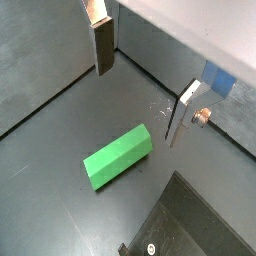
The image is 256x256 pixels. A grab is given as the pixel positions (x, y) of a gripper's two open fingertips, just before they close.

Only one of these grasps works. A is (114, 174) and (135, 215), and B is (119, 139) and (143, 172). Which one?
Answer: B

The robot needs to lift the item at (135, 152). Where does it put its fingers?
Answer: [[111, 138], [131, 189]]

